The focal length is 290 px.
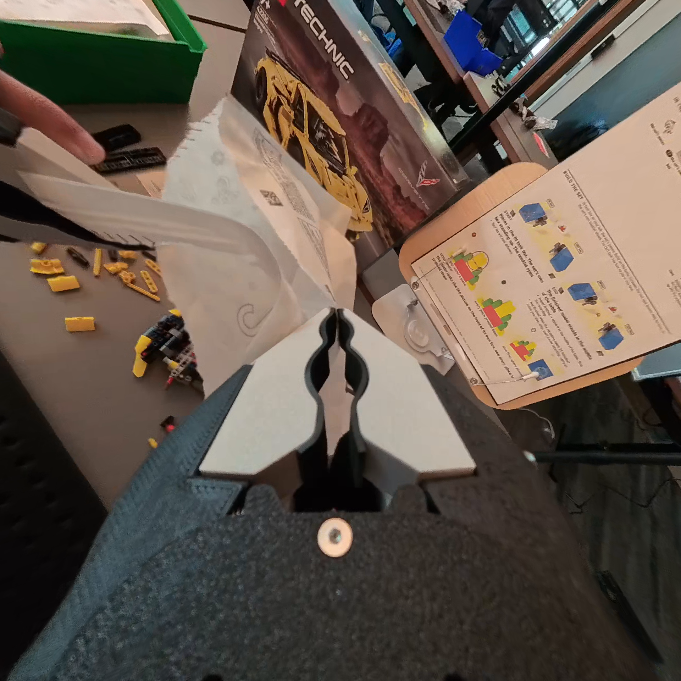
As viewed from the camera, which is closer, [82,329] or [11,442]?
[11,442]

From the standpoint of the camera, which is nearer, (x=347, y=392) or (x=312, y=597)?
(x=312, y=597)

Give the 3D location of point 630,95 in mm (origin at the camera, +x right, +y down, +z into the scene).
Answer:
(2443, -2061, 2405)

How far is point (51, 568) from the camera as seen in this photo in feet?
0.822

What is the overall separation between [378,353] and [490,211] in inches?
17.05

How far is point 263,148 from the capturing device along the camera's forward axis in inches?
5.96

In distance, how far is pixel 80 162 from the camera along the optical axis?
5.12 inches

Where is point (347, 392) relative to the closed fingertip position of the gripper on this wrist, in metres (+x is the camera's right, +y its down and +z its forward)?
(0.013, 0.104, 0.339)

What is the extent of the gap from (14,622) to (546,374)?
25.61 inches

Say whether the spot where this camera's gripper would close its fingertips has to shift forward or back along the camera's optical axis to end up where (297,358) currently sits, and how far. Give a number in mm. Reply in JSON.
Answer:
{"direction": "back", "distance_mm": 54}

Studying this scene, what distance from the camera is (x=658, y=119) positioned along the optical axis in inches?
13.37

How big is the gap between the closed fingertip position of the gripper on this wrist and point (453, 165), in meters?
0.373

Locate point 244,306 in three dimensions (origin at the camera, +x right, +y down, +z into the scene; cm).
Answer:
(-4.5, -1.6, 13.4)

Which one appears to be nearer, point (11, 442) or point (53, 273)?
point (11, 442)

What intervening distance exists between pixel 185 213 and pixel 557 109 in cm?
393.8

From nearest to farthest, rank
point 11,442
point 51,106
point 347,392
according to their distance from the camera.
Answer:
point 51,106
point 11,442
point 347,392

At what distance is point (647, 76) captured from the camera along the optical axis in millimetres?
2310

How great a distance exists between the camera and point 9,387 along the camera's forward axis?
0.901ft

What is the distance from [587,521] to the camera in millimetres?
2082

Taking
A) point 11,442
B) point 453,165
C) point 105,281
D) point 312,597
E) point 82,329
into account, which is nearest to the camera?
point 312,597

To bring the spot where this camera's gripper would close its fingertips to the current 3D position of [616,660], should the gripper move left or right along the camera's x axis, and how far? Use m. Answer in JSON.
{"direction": "right", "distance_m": 0.039}

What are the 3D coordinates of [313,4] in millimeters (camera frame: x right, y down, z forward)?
(-34, -424, 361)

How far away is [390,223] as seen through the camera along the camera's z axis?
1.493ft

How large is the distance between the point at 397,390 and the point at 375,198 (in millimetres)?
432

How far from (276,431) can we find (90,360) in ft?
1.212

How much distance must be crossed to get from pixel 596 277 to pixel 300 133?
49.0 cm

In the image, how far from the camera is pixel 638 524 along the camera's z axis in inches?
98.30
